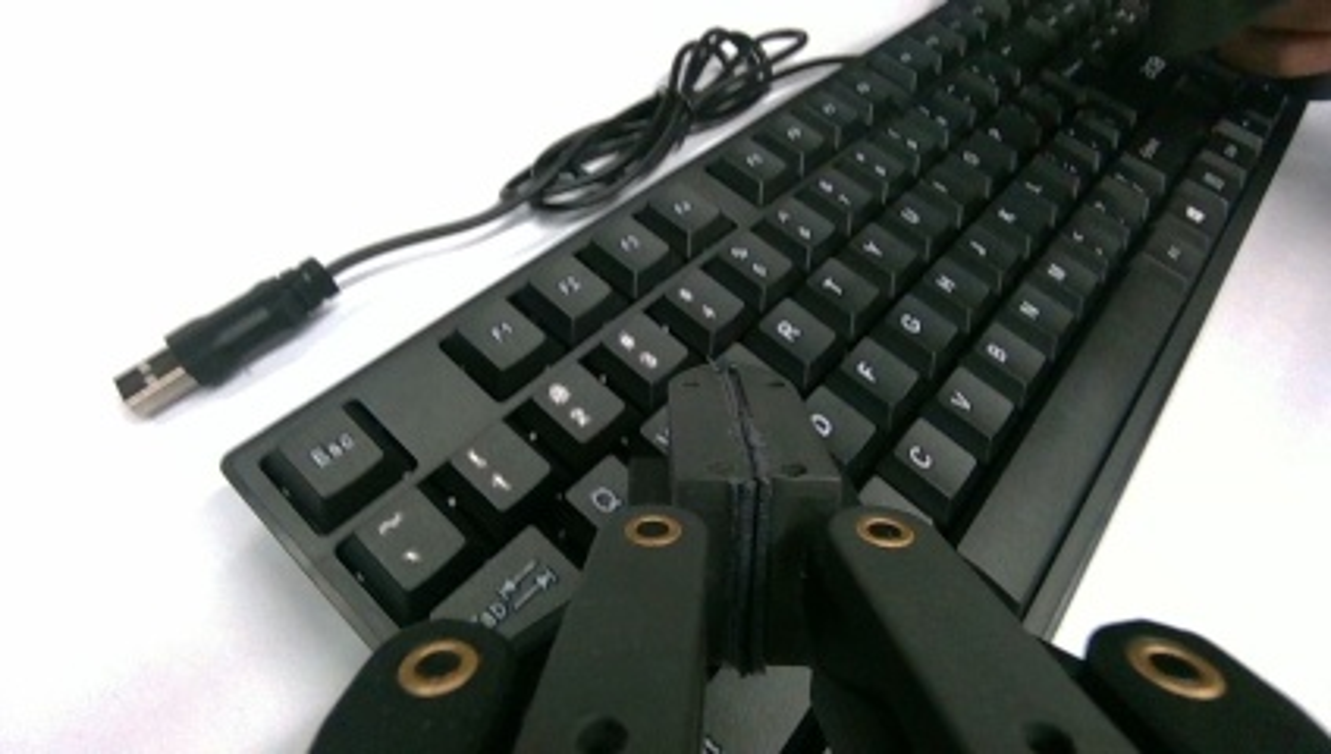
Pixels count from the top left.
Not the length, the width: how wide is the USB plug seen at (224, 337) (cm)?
1.3 cm
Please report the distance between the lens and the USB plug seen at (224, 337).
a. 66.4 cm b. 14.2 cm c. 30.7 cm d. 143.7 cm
b.
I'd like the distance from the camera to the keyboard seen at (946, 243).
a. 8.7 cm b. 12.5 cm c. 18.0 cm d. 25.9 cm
c.
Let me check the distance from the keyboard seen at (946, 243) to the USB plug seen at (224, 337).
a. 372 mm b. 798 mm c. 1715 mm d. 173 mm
d.
